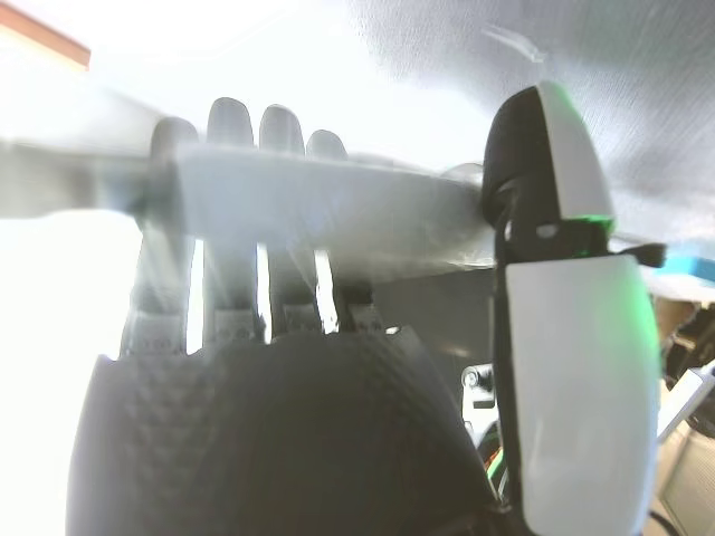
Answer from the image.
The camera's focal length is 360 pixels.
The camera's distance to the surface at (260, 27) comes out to five inches.
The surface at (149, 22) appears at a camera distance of six inches.
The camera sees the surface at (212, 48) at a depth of six inches.
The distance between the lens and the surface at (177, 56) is six inches.
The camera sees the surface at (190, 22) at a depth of five inches.
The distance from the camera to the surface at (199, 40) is six inches.
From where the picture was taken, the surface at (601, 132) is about five inches away.
